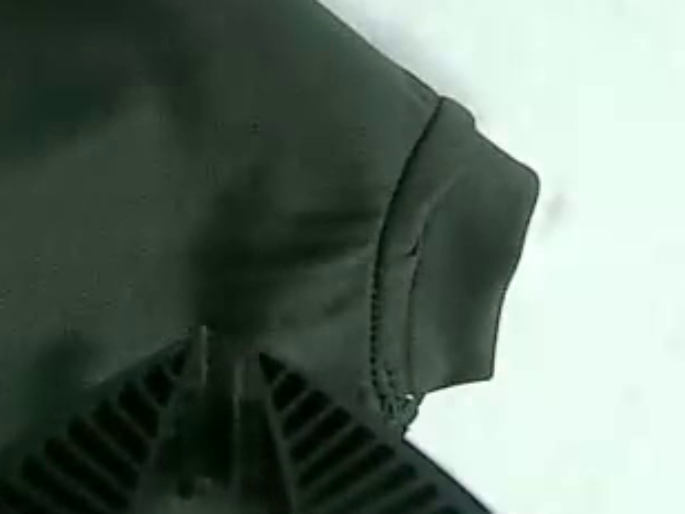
Input: How far back from the lens is the spot at pixel <83, 501>?
Output: Approximately 9.9 centimetres.
Input: What's the length of the vector from the spot at pixel <548, 25> to the spot at pixel <236, 160>?
Output: Best guess: 7.8 centimetres.
Input: Tell me the distance from the camera to the spot at pixel <435, 499>.
Output: The depth is 10.1 centimetres.
Input: how far away is the spot at pixel <83, 501> from the spot at pixel <435, 499>
Output: Roughly 3.5 centimetres in a straight line.
Input: Compared with the spot at pixel <289, 23>, is the spot at pixel <550, 218> farther from the camera? (Y/N)
Output: Y.
Input: depth of the spot at pixel <548, 25>
Output: About 22.0 centimetres from the camera.
Input: Find the distance between the spot at pixel <515, 184> and the camera.
Output: About 19.2 centimetres.
